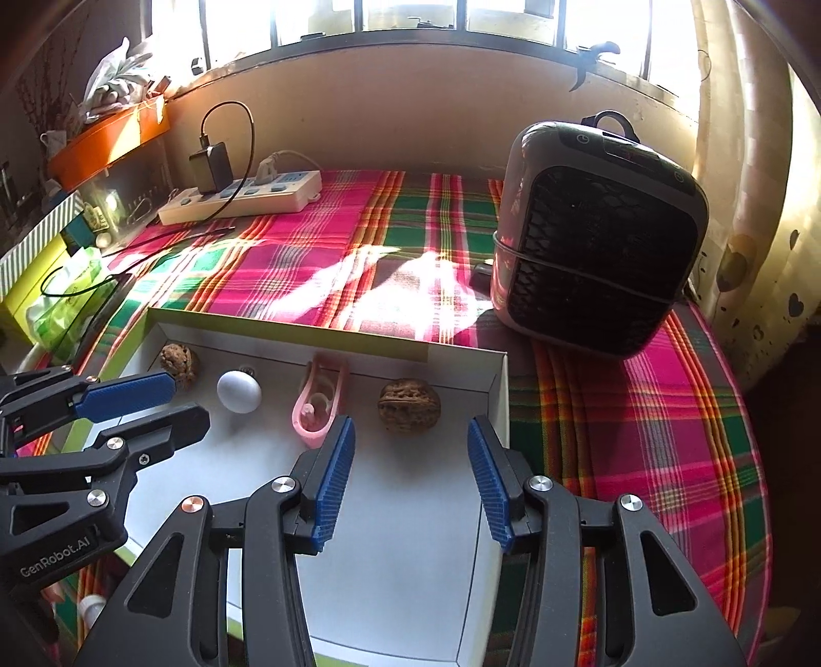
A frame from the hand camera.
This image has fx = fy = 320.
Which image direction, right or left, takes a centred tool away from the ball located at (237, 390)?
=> Right
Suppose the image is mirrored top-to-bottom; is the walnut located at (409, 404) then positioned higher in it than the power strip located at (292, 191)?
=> Yes
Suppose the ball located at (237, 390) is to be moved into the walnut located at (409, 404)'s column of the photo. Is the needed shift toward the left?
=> No
